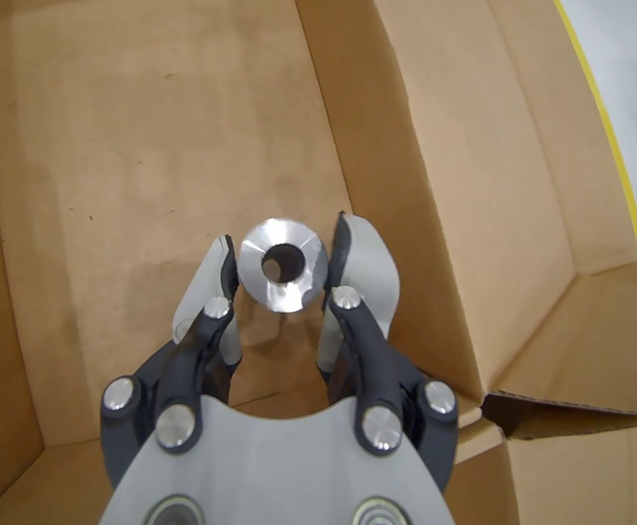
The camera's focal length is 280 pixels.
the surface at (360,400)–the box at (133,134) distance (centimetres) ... 17.8
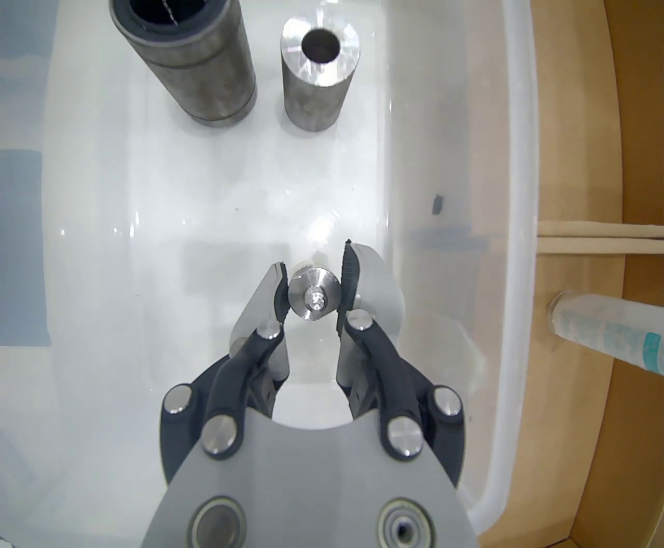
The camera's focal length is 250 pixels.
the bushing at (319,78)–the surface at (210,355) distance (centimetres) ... 17.9
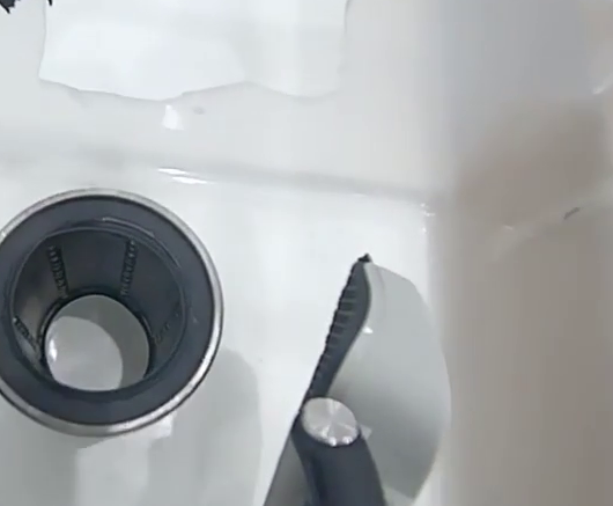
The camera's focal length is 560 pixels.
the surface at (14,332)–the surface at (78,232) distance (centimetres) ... 2.6
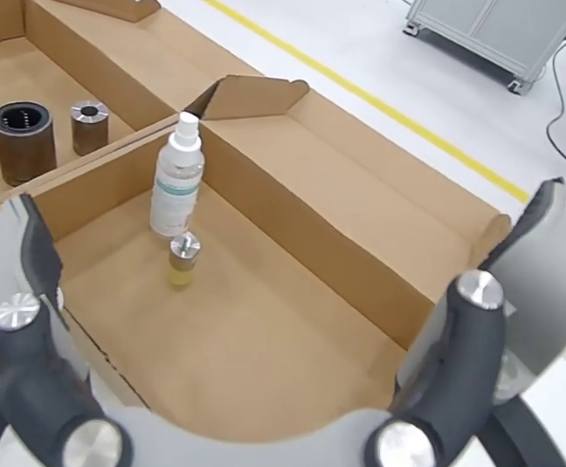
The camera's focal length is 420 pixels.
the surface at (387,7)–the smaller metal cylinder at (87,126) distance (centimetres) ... 349.0
